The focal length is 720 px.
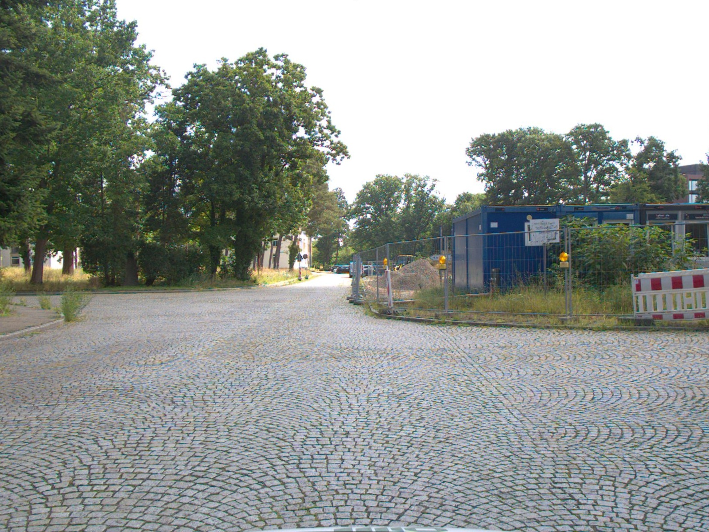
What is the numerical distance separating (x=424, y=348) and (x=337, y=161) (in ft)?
150

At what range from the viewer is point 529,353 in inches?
470

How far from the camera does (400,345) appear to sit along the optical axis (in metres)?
13.2

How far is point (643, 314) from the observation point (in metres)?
15.0

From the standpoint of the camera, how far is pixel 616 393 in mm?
8533

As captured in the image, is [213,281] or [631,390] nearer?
[631,390]

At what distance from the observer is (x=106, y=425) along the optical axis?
673 cm

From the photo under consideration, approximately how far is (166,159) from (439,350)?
138 ft

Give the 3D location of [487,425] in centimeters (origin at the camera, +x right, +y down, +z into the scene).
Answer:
(129, 147, 694)

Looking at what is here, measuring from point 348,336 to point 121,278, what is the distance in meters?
38.8

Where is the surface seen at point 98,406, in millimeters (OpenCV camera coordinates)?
(-2799, 1463, 7805)

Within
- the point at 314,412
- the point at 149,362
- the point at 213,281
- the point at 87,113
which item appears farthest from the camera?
the point at 213,281

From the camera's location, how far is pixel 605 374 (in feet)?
32.0

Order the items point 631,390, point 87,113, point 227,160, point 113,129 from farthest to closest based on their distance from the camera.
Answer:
point 227,160, point 87,113, point 113,129, point 631,390

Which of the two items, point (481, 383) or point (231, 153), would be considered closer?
point (481, 383)

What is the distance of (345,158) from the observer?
190ft

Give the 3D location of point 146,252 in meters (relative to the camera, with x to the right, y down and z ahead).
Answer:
(-14.80, -0.92, 50.92)

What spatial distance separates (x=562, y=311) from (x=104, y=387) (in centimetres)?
1046

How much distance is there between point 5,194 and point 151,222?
3400 centimetres

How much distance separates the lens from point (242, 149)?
172ft

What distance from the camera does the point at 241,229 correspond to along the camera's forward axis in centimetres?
5577

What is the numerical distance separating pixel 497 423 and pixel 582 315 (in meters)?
11.0

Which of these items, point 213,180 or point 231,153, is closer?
point 213,180
